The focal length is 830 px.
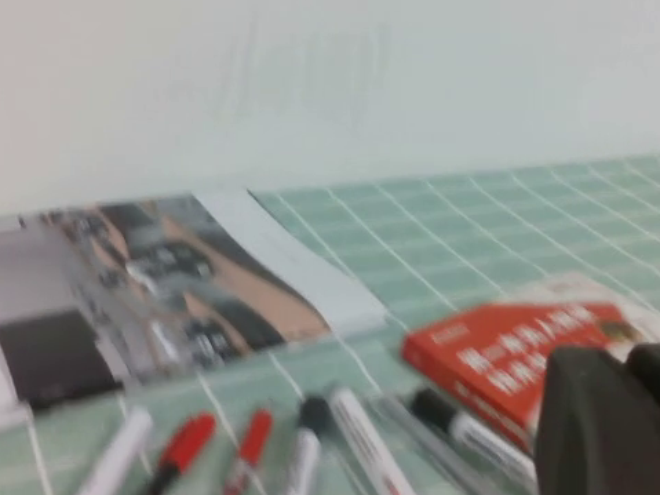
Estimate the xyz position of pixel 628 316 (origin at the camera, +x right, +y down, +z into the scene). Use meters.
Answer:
(0.192, 0.044, 0.553)

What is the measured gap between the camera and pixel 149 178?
66.6 centimetres

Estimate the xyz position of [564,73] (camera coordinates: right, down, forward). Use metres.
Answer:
(0.221, -0.165, 0.802)

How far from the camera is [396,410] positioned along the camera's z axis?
469 millimetres

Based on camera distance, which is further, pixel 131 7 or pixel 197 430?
pixel 131 7

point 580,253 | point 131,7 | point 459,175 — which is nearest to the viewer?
point 131,7

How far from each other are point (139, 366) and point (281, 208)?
26.0 centimetres

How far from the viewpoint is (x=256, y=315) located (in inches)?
20.78

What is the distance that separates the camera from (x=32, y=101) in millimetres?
594

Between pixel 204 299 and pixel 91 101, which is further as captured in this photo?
pixel 91 101

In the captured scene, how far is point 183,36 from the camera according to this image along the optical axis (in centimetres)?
62.0

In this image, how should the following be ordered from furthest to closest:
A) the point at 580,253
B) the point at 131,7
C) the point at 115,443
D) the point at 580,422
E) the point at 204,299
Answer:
the point at 580,253, the point at 131,7, the point at 204,299, the point at 115,443, the point at 580,422

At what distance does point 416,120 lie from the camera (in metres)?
0.755

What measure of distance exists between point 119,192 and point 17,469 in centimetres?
30.2

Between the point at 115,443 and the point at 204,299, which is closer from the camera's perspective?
the point at 115,443

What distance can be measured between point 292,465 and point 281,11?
1.220 feet

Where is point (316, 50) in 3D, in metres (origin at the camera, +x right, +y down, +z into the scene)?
(-0.011, -0.160, 0.674)

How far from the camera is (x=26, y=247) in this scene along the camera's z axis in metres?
0.574

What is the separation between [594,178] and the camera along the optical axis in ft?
2.748

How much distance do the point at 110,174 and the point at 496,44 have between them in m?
0.358

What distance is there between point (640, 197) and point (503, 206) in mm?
146

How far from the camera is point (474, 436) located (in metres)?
0.448

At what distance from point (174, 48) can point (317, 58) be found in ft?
0.399
